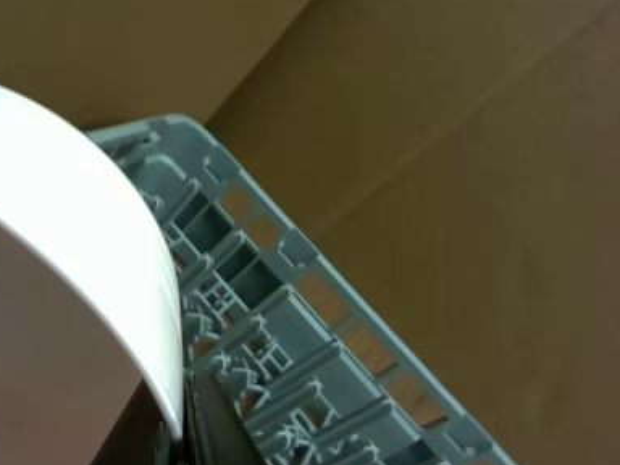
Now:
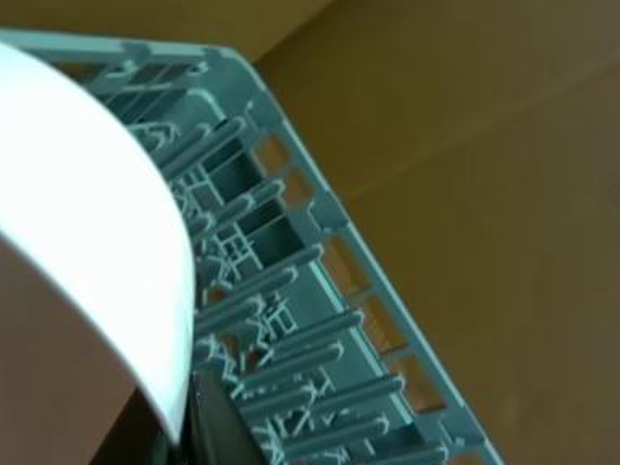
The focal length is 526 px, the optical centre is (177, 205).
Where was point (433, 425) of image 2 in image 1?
[440, 438]
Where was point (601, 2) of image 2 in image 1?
[517, 0]
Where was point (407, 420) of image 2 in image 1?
[415, 437]
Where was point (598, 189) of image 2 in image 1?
[558, 174]
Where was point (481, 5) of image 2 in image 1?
[410, 21]
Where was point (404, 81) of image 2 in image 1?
[355, 103]
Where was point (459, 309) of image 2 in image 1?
[455, 312]
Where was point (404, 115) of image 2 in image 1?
[362, 135]
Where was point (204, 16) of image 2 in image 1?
[147, 88]
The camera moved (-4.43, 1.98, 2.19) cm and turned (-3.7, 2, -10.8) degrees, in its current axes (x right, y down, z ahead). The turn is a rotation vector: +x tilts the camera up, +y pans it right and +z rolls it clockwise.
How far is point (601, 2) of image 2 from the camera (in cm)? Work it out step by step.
Same point in image 1: (517, 0)
Lens distortion: small
With the camera's turn undone = (517, 0) rotated by (3.7, -2, 10.8) degrees = (534, 32)
Shift in x = 534 - 601 = -67 px
Pixels from centre = 534 - 177 = 357 px
Depth = (focal length * move right - pixels from centre * move ahead) / shift = (526 * (-4.43) - 357 * 2.19) / (-67) = (-2330.18 - 781.83) / (-67) = -3112.01 / (-67) = 46.4 cm
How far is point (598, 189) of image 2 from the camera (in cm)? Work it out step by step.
Same point in image 1: (558, 174)
Lens distortion: small
With the camera's turn undone = (558, 174) rotated by (3.7, -2, 10.8) degrees = (534, 210)
Shift in x = 534 - 598 = -64 px
Pixels from centre = 534 - 177 = 357 px
Depth = (focal length * move right - pixels from centre * move ahead) / shift = (526 * (-4.43) - 357 * 2.19) / (-64) = (-2330.18 - 781.83) / (-64) = -3112.01 / (-64) = 48.6 cm
